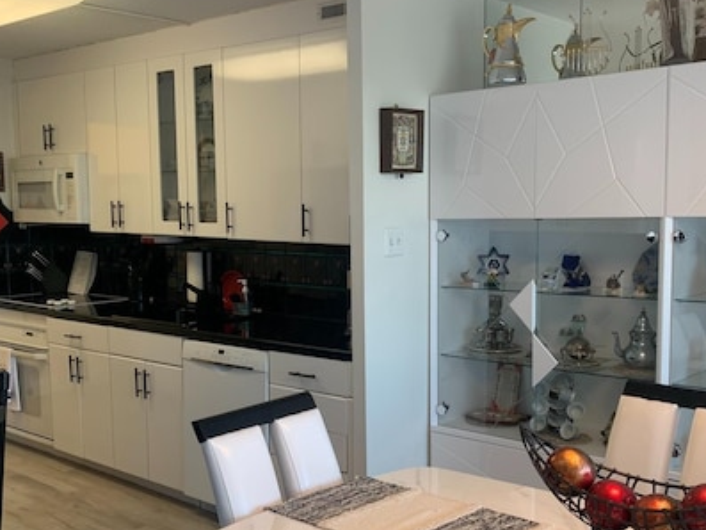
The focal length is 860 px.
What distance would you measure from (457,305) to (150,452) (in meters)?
1.84

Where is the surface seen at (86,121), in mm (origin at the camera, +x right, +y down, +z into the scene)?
(-1597, -854, 5274)

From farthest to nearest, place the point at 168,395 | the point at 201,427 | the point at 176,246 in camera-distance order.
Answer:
the point at 176,246 → the point at 168,395 → the point at 201,427

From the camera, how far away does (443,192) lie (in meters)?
3.78

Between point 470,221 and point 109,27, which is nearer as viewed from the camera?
point 470,221

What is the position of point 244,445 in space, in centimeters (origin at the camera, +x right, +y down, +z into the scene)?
(-28, 47, 225)

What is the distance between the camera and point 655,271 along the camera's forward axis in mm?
3335

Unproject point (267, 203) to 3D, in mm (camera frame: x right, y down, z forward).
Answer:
(-415, -296, 4244)

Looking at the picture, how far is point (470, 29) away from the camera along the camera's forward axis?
3963 millimetres

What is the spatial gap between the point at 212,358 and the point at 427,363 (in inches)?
41.4

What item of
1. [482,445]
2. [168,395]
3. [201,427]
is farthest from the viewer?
[168,395]

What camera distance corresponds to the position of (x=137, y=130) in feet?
16.2

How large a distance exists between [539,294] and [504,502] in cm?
161

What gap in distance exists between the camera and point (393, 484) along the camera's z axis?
234cm

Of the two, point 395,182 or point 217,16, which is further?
point 217,16

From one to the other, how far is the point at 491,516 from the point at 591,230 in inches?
69.2

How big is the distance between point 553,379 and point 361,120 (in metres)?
1.36

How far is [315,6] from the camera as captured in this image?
3967 mm

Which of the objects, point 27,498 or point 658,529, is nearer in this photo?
point 658,529

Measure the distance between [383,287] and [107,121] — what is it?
2.36 metres

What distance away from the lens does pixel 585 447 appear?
3.53 meters

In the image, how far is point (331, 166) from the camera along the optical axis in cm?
394

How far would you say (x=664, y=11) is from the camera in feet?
10.5
